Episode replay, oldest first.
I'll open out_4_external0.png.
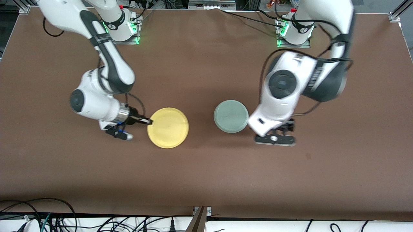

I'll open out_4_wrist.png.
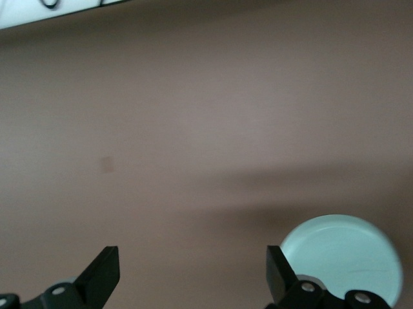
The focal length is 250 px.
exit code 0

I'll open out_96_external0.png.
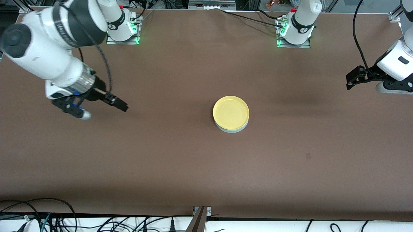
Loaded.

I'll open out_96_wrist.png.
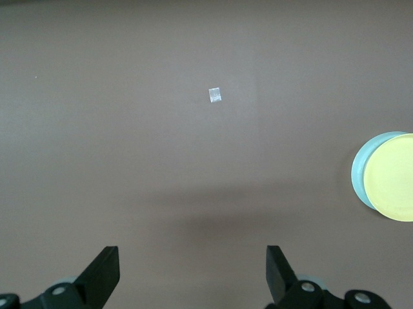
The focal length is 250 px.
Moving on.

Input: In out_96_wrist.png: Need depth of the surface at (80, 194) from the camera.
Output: 60.5 cm.
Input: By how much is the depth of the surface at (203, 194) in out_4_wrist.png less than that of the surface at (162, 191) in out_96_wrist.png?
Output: 16.0 cm.
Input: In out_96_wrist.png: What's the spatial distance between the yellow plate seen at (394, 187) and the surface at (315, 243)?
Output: 20.4 cm.
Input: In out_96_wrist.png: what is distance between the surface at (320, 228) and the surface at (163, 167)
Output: 39.0 cm.
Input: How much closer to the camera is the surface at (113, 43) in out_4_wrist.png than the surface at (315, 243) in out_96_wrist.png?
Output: 14.6 cm.
